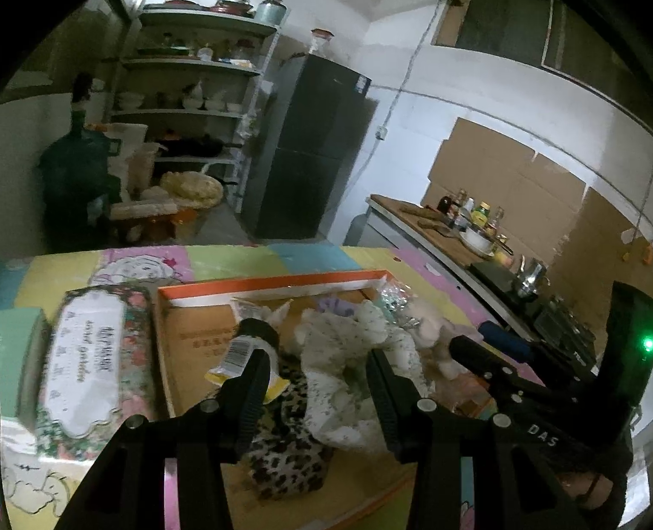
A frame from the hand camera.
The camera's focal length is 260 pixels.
Q1. Next: the point at (242, 161) or the leopard-print fabric seen at (289, 454), which is closer to the camera?
A1. leopard-print fabric seen at (289, 454)

Q2. What depth would a depth sensor at the camera report for the floral cloth seen at (344, 373) (metres)? Leave out the unit.
A2. 0.17

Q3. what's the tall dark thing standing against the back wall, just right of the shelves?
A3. It's a dark two-door refrigerator.

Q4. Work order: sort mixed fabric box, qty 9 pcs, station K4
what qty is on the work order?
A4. 9 pcs

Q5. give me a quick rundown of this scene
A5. A robot gripper is reaching over a table with a colorful cartoon-print cover, where a shallow cardboard box holds a jumble of fabric and wrapped items. Behind it is a kitchen with open shelves of dishes, a fridge and a counter with bottles and a metal kettle. Part of another black robot arm shows on the right.

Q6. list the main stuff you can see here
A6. A cardboard box of mixed fabric items, a floral-covered book or box, black robot arms, a fridge, shelves of dishes, a big green bottle, and a counter with bottles and a kettle.

